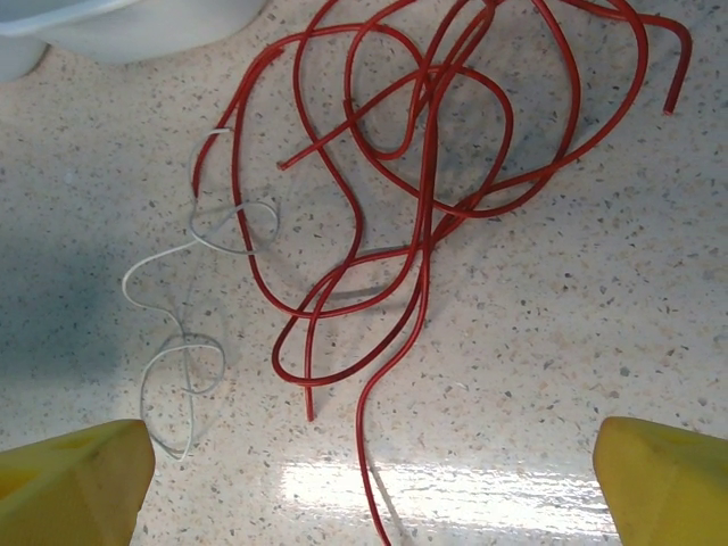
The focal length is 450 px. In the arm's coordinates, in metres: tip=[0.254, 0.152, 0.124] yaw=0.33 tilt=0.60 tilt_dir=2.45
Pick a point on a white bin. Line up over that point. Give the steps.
White bin: at (109, 31)
Spot straight below the gripper: (456, 364)
Error right in the image ≈ -0.153 m
Error up in the image ≈ 0.157 m
Image right, in the arm's axes = (cos(yaw), sin(yaw)) = (cos(0.33), sin(0.33)) = (0.946, 0.324)
Image up, in the arm's axes = (-sin(yaw), cos(yaw)) = (-0.324, 0.946)
Move = error right * image right + error up * image up = -0.153 * (0.946, 0.324) + 0.157 * (-0.324, 0.946) = (-0.196, 0.099) m
Target = tip + move = (0.254, 0.152) + (-0.196, 0.099) = (0.058, 0.251) m
Length of the move = sqrt((-0.196)^2 + 0.099^2) = 0.220 m
Lined up before the move (within 0.02 m)? 0.220 >= 0.02, so no
